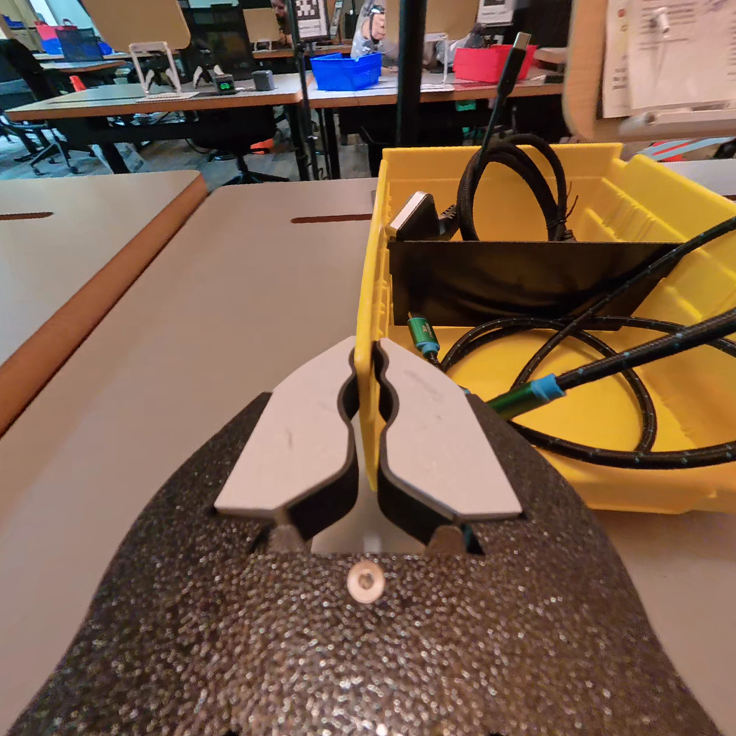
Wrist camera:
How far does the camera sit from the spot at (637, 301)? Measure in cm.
It's about 23.2 cm away.
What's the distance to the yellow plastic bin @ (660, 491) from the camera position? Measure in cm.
Somewhere near 13.9 cm.
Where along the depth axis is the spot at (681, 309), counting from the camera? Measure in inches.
Close to 7.9 in.
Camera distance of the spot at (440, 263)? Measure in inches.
8.8 in, roughly.
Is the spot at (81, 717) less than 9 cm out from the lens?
yep
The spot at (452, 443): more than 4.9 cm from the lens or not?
yep
